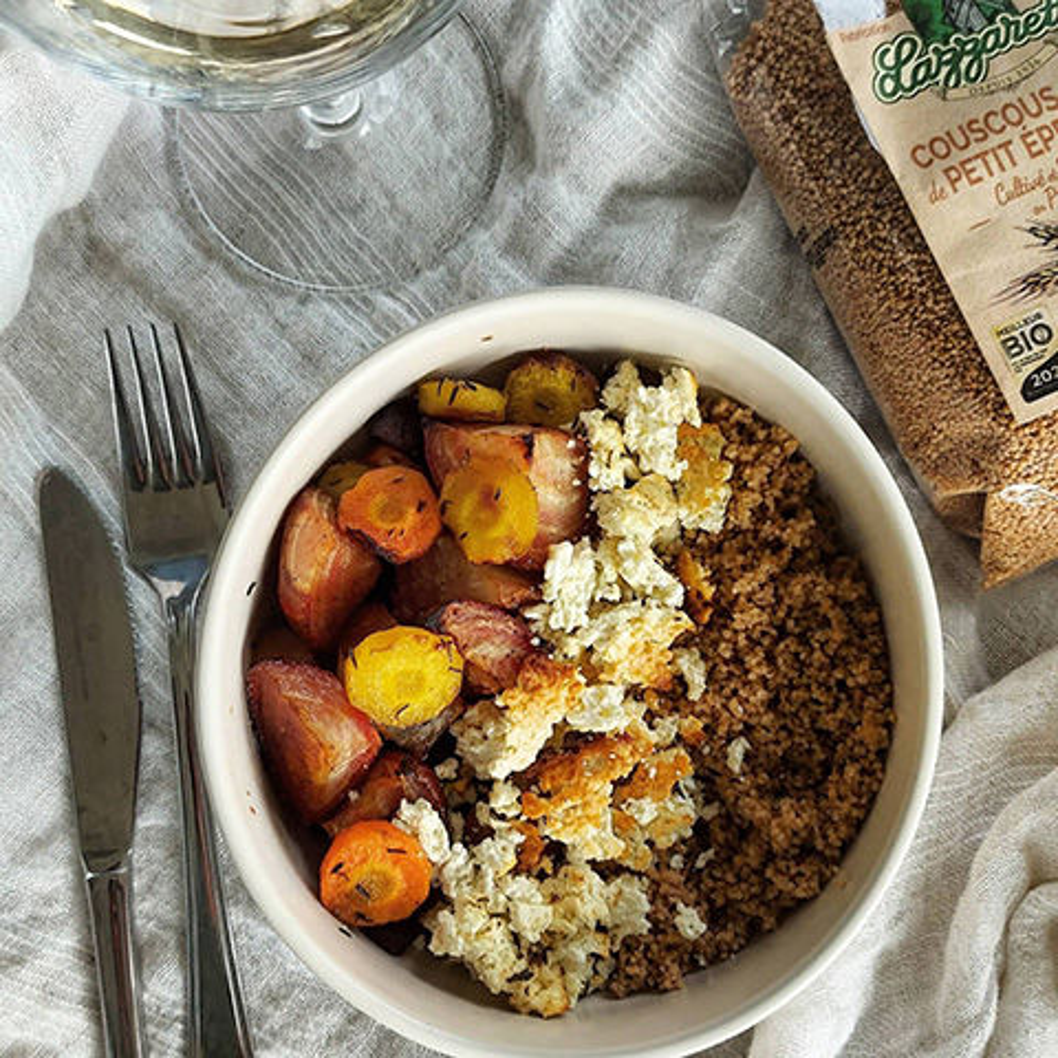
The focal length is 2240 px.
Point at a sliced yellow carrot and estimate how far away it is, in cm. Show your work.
Position in the image: (404, 675)
Edge pixels: (347, 684), (461, 668)
Span in the image = √((461 - 347)² + (684 - 668)²) = 115 px
Real span ≈ 2.5 cm
Distance from the camera = focal length × real span / span in the image = 2240 × 2.5 / 115 = 48.7 cm
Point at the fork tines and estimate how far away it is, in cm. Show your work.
Position in the image: (166, 430)
Edge pixels: (131, 327), (179, 488)
Span in the image = √((179 - 131)² + (488 - 327)²) = 168 px
Real span ≈ 4.1 cm
Distance from the camera = focal length × real span / span in the image = 2240 × 4.1 / 168 = 54.7 cm
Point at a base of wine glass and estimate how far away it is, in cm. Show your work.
Position in the image: (355, 170)
Edge pixels: (201, 219), (505, 117)
Span in the image = √((505 - 201)² + (219 - 117)²) = 321 px
Real span ≈ 8.3 cm
Distance from the camera = focal length × real span / span in the image = 2240 × 8.3 / 321 = 57.9 cm
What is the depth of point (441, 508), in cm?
49.4
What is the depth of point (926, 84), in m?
0.537
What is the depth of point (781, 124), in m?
0.551
